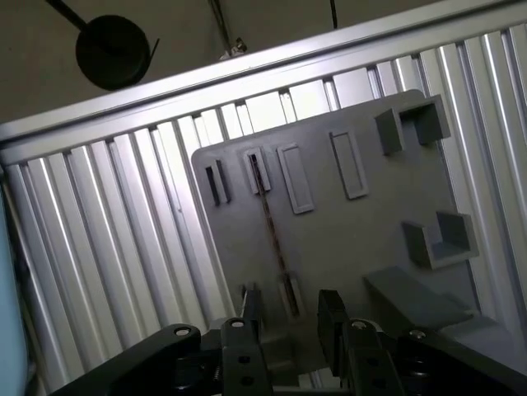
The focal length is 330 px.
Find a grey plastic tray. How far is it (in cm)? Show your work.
Position in the image: (356, 179)
Edges: (223, 268), (453, 204)
Span in the image = √((453 − 223)² + (268 − 204)²) = 239 px
Real span ≈ 20.8 cm
Depth = focal length × real span / span in the image = 330 × 20.8 / 239 = 28.7 cm
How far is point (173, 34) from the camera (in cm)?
105.6
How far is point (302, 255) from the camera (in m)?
0.282
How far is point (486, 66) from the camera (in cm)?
28.1
